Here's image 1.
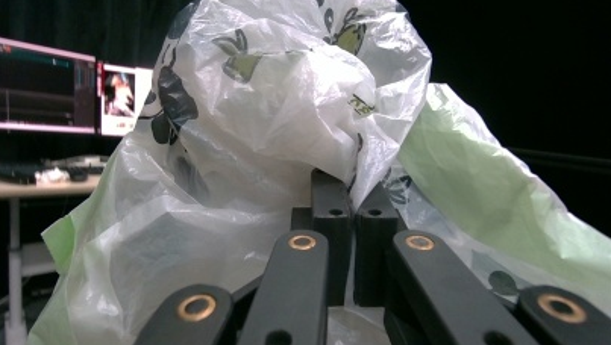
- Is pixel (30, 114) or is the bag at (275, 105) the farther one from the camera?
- pixel (30, 114)
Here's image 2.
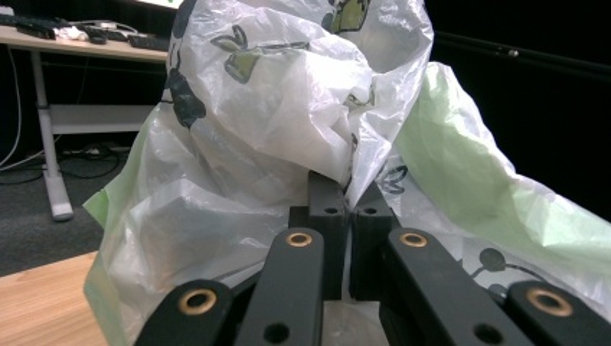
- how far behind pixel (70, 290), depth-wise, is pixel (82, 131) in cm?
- about 115.7 cm
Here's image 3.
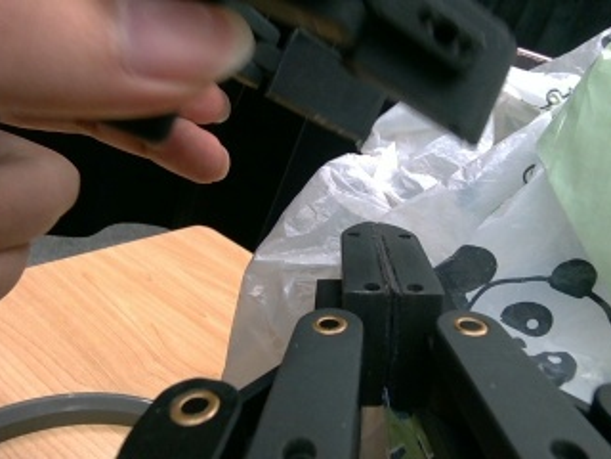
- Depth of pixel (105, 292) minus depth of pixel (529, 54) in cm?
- about -102.2 cm
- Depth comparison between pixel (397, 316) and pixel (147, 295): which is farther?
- pixel (147, 295)
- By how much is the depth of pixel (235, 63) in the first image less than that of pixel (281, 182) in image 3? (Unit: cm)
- 148.0 cm
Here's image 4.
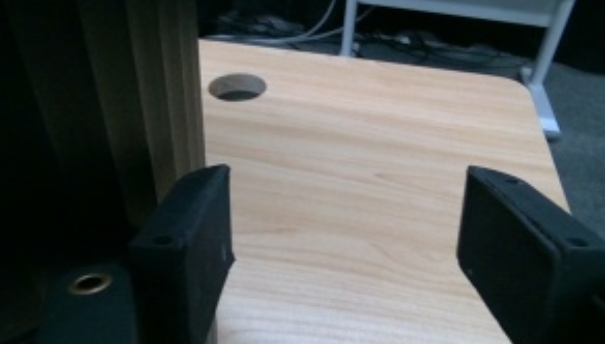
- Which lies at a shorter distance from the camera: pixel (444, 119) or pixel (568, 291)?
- pixel (568, 291)
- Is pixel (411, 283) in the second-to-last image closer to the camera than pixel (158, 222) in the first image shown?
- yes
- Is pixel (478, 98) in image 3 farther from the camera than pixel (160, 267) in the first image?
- no
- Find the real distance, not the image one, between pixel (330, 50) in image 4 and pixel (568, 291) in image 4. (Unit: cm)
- about 189.8 cm
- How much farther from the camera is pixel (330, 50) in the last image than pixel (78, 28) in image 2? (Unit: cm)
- 65.1 cm
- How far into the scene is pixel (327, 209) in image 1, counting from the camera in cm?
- about 8.3 cm
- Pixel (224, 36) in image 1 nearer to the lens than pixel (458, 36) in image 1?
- yes
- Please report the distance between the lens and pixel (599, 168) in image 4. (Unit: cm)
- about 135.2 cm
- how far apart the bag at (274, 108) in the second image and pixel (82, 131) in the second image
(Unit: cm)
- about 183.2 cm
